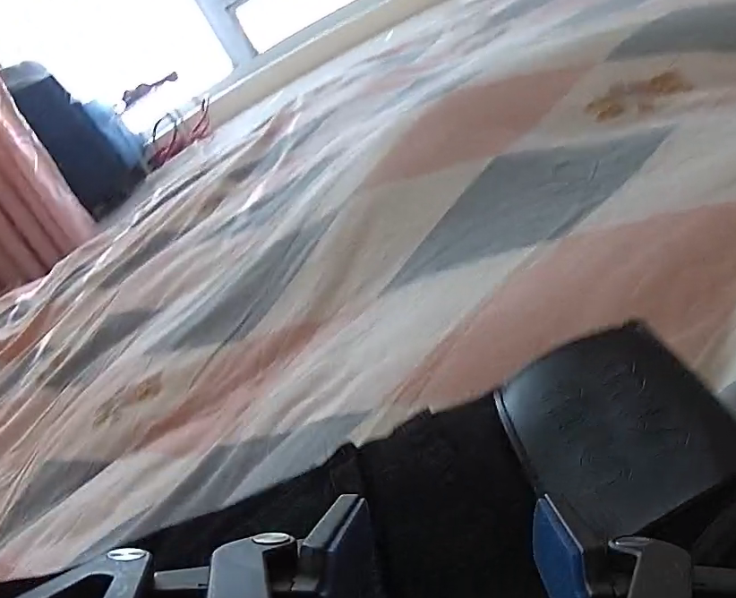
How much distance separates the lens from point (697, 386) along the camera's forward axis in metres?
0.18

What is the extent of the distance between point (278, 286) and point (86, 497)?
221 millimetres

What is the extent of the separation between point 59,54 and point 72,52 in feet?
0.16

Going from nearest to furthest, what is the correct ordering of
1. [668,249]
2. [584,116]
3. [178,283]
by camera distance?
[668,249]
[584,116]
[178,283]

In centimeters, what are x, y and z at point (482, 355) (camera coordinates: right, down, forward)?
(5.2, 2.6, 30.4)

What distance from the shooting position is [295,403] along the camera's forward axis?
0.37 meters

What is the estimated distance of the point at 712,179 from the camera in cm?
31.6

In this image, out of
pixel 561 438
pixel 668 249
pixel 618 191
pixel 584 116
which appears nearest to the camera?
pixel 561 438

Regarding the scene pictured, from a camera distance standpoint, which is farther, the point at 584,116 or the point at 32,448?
the point at 32,448

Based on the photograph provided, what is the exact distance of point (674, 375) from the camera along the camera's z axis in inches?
7.18

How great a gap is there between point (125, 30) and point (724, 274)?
2138mm

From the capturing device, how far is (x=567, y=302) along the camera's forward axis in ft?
0.98

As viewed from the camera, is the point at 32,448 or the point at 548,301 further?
the point at 32,448

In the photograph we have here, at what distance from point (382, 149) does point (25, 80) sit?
161.4 centimetres

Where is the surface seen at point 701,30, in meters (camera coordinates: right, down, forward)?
(0.264, -0.227, 0.472)

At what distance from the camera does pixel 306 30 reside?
209.7 cm

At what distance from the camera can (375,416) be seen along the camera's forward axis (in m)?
0.31

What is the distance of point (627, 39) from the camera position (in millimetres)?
509

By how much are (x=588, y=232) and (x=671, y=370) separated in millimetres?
167

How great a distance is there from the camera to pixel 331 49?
82.44 inches

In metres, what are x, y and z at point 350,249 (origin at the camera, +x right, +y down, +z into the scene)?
(-0.013, -0.037, 0.499)

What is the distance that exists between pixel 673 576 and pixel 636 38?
1.732 ft

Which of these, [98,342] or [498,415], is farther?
[98,342]
